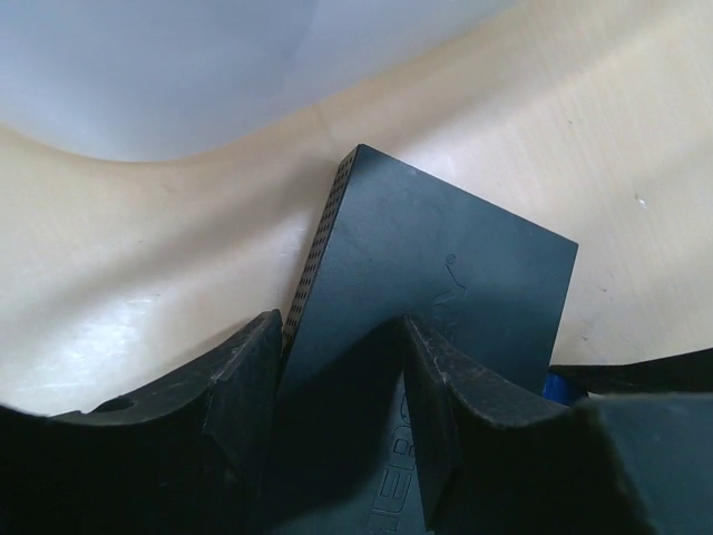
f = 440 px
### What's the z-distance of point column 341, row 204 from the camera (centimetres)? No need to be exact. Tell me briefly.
Roughly 14 centimetres from the viewpoint.

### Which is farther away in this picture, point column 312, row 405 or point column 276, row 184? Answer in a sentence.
Point column 276, row 184 is further away.

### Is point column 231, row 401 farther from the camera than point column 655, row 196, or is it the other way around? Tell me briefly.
Point column 655, row 196, by depth.

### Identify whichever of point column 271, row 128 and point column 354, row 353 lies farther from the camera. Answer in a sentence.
My answer is point column 271, row 128.

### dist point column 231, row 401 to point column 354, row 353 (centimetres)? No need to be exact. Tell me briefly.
approx 6 centimetres

